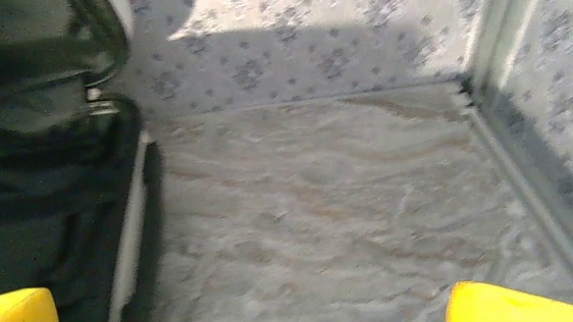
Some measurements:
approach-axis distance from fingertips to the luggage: 32.9 cm
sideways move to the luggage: left 23.2 cm
